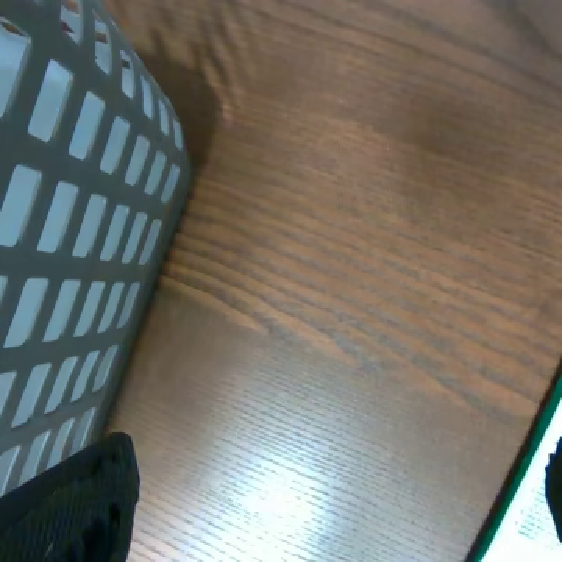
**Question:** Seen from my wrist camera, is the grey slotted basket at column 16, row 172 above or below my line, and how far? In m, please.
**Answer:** Should be 0.03m up.

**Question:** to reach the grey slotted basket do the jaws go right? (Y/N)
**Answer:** N

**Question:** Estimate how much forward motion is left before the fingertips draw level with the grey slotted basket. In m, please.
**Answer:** That'd be 0.08m.

